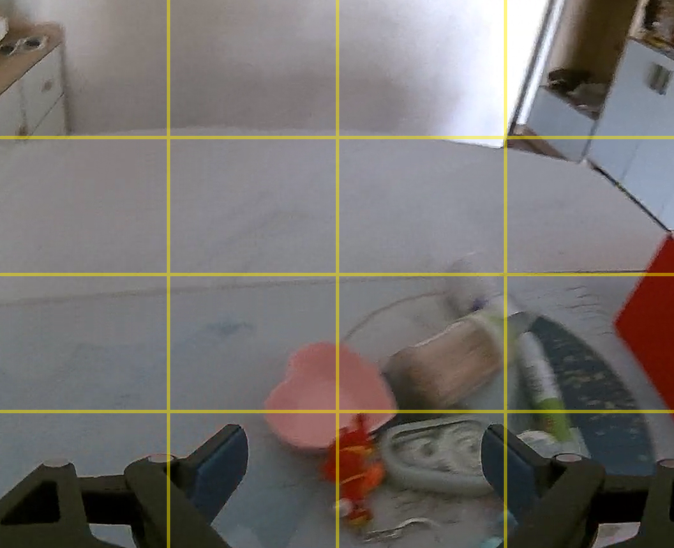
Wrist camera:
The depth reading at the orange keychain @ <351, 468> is 22 cm.
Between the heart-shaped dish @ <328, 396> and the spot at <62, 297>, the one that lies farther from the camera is the spot at <62, 297>.
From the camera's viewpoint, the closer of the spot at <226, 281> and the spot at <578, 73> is the spot at <226, 281>.
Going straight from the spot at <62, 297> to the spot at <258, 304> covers 16 cm.
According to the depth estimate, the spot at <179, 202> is 44 cm from the camera.
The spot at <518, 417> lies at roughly 29 cm from the camera.
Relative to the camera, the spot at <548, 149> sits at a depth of 295 cm.
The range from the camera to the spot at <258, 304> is 35 cm.
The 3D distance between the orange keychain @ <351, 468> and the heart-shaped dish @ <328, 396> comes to 5 cm.
